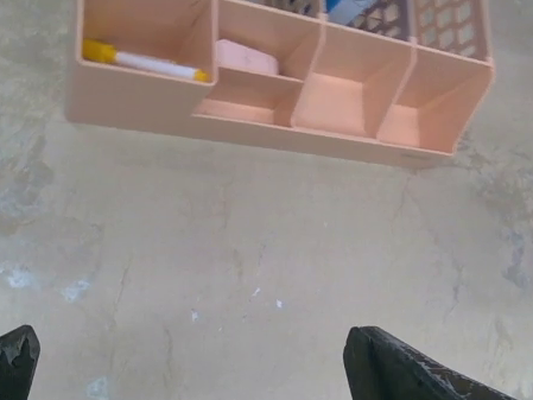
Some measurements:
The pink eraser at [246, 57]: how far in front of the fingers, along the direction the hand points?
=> 27.1 centimeters
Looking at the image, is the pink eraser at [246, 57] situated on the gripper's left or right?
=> right
